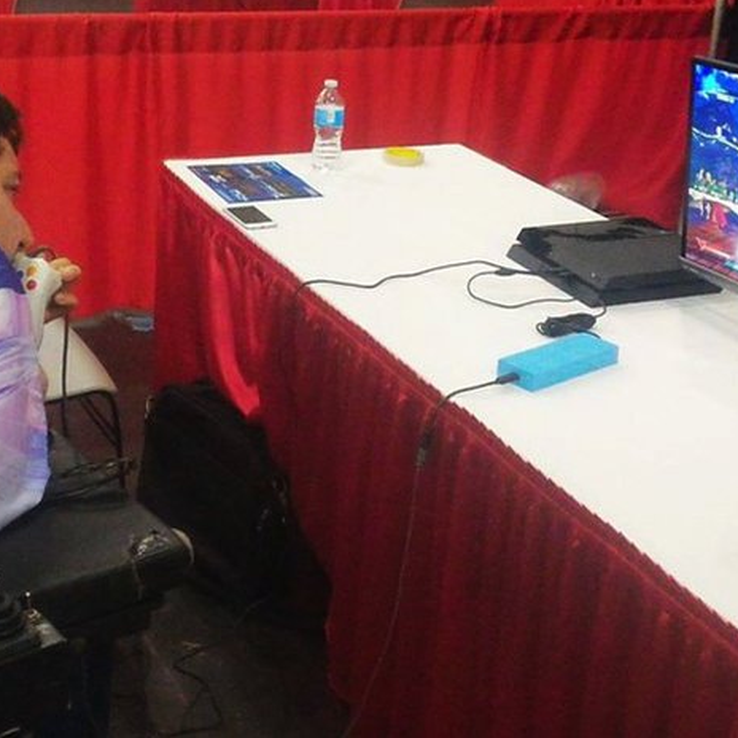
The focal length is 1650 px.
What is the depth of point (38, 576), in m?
1.933
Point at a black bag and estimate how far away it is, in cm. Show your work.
Position in the image: (226, 503)
Endpoints: (159, 392), (306, 621)
Span in the image = √((306 - 159)² + (621 - 392)²) = 272 px
Physical span ≈ 46.4 cm
Distance from the camera = focal length × physical span / span in the image = 1650 × 46.4 / 272 = 281.5 cm
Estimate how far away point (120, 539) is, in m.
2.006
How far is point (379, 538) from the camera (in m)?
2.433
